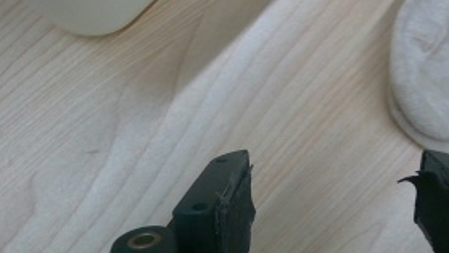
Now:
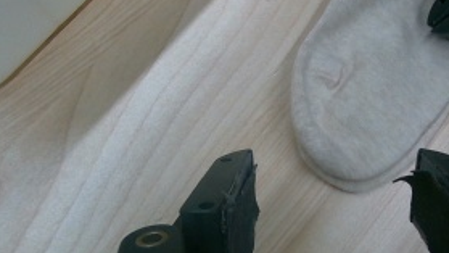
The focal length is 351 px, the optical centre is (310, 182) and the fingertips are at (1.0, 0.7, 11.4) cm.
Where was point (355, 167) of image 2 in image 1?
[445, 125]
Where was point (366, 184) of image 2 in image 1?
out of view
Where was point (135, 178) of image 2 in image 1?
[236, 121]
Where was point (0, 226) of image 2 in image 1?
[116, 155]
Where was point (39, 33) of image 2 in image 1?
out of view
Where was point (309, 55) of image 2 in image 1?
[408, 16]
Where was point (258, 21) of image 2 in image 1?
out of view
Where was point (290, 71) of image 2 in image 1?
[388, 31]
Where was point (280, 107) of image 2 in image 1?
[373, 66]
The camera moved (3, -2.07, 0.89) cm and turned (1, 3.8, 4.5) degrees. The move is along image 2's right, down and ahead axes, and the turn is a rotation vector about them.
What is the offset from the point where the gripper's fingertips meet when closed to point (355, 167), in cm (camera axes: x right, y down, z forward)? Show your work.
Same point in image 1: (445, 125)
Lens distortion: small
With the camera's turn undone = (445, 125) rotated by (-1, -3.8, -4.5) degrees = (414, 123)
Shift in x = 414 - 355 = 59 px
Pixels from centre = 414 - 310 = 104 px
Depth = (focal length * move right - pixels from centre * move ahead) / shift = (351 * 3 - 104 * 0.89) / 59 = (1053 - 92.56) / 59 = 960.44 / 59 = 16.3 cm
Right of the camera = (x - centre x) * depth / focal length = (355 - 310) * 16.3 / 351 = 2.1 cm
Down from the camera = (y - centre y) * depth / focal length = (167 - 182) * 16.3 / 351 = -0.7 cm
Offset = (right, down, depth) - fingertips = (2.1, -0.7, 16.3) - (1.0, 0.7, 11.4) = (1.1, -1.4, 4.9) cm
If I closed now, would that point be between the fingertips? no
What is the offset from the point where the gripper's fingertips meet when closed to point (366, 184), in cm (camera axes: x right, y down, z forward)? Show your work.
Same point in image 1: out of view, so can't triangulate
Depth ≈ 17.1 cm
Right of the camera = (x - centre x) * depth / focal length = (366 - 310) * 17.1 / 351 = 2.7 cm
Down from the camera = (y - centre y) * depth / focal length = (184 - 182) * 17.1 / 351 = 0.1 cm
Offset = (right, down, depth) - fingertips = (2.7, 0.1, 17.1) - (1.0, 0.7, 11.4) = (1.7, -0.6, 5.7) cm
If I closed now, would that point be between the fingertips? no
